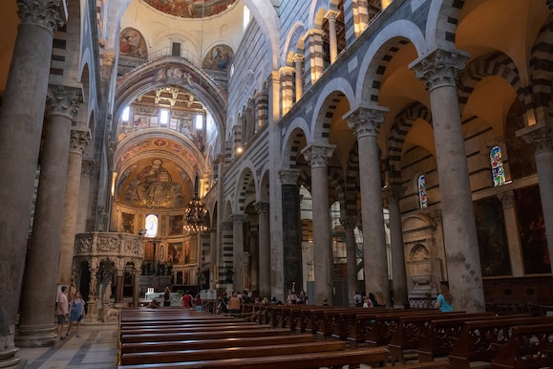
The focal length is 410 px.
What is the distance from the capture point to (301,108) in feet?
49.7

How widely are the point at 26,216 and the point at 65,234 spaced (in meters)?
5.58

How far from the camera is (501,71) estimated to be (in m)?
12.4

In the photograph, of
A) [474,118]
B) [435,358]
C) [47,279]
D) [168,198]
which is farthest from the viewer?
[168,198]

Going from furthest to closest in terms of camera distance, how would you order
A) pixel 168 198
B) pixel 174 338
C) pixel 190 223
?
pixel 168 198
pixel 190 223
pixel 174 338

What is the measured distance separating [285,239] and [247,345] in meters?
12.5

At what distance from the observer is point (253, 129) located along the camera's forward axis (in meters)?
21.3

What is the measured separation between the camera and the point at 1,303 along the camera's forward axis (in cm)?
501

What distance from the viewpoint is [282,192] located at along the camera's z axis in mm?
16234

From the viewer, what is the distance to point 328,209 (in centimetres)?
1345

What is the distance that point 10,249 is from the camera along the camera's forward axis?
5.16m

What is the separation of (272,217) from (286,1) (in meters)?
9.44

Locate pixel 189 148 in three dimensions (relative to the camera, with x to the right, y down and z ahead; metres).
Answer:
(-7.85, -3.23, 37.22)

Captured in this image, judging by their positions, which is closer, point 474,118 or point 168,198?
point 474,118

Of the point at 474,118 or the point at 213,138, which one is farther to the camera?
the point at 213,138

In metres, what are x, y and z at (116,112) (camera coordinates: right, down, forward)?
(-10.04, -4.51, 25.80)

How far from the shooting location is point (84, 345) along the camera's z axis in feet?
26.0

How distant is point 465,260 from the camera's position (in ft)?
23.8

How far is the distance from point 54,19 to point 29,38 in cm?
51

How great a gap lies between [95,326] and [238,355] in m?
10.7

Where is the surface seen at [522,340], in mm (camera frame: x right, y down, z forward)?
(2132, 1351, 3564)

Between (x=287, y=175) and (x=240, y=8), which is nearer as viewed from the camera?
(x=287, y=175)

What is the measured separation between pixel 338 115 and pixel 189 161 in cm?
2548
